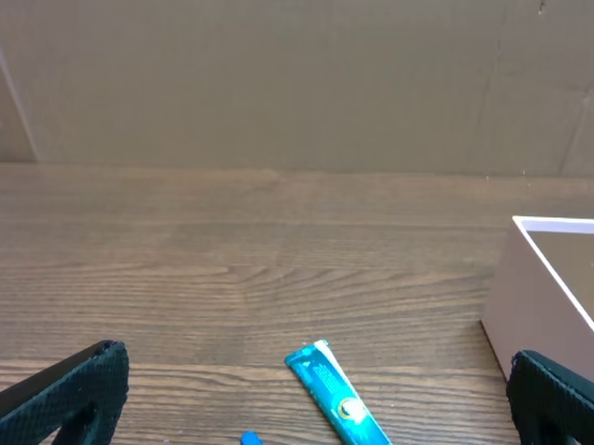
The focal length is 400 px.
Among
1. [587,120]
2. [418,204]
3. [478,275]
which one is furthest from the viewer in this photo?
[587,120]

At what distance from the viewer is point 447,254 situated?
41.8 cm

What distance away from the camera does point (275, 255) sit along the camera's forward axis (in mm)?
420

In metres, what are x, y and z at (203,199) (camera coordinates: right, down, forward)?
(-0.120, -0.030, 0.526)

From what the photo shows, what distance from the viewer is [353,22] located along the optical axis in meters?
0.502

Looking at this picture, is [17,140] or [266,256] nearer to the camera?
[266,256]

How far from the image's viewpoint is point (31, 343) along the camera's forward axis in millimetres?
318

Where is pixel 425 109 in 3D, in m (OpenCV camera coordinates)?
(0.179, -0.158, 0.553)

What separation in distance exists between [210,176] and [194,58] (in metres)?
0.159

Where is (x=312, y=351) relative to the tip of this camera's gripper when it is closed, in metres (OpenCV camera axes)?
(0.008, 0.062, 0.203)

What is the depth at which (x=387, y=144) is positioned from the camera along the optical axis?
0.581m

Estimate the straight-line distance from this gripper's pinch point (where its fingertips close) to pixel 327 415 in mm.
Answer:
182

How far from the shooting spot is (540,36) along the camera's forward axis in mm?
497

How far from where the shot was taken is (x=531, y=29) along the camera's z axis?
0.493 metres

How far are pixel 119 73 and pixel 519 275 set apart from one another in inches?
21.13

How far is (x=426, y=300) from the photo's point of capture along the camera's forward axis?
1.171 feet

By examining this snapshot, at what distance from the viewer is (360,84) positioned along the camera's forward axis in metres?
0.540

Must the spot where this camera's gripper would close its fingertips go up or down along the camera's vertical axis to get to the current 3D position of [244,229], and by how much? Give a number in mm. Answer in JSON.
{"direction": "up", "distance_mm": 26}

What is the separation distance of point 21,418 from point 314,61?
1.729ft

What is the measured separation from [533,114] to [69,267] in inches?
23.95

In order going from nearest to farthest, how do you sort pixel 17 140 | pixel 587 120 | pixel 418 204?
pixel 418 204
pixel 587 120
pixel 17 140

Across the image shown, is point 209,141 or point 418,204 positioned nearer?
point 418,204

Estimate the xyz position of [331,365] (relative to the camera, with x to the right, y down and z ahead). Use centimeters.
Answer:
(2.4, 10.1, 28.1)

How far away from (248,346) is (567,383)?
26.5 cm

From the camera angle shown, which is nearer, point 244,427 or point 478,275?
point 244,427

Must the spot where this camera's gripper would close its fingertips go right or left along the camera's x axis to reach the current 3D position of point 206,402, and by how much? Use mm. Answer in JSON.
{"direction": "left", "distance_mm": 65}

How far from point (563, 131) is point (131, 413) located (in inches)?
24.74
